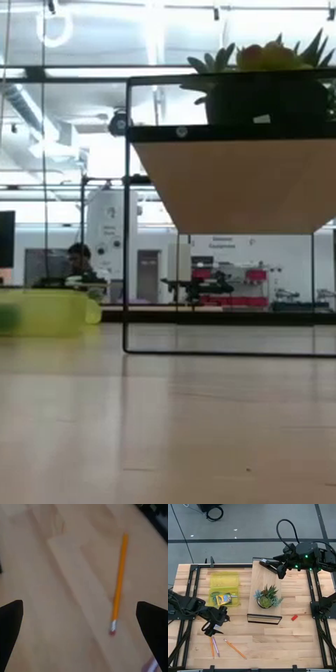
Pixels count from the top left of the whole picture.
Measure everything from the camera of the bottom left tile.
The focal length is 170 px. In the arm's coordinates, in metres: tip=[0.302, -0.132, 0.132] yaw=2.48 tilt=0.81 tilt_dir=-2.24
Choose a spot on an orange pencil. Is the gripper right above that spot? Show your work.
Orange pencil: pixel (119, 584)
Spot straight below the gripper: (74, 638)
Error right in the image ≈ 0.073 m
Error up in the image ≈ 0.081 m
Image right, in the arm's axes = (cos(yaw), sin(yaw)) = (cos(2.48), sin(2.48)) = (-0.789, 0.614)
Image up, in the arm's axes = (-sin(yaw), cos(yaw)) = (-0.614, -0.789)
Move = error right · image right + error up · image up = 0.073 · (-0.789, 0.614) + 0.081 · (-0.614, -0.789) = (-0.107, -0.019) m
Target = tip + move = (0.302, -0.132) + (-0.107, -0.019) = (0.195, -0.151) m
Length of the move = √((-0.107)² + (-0.019)²) = 0.109 m
Lined up (within 0.02 m)? 0.109 ≥ 0.02, so no
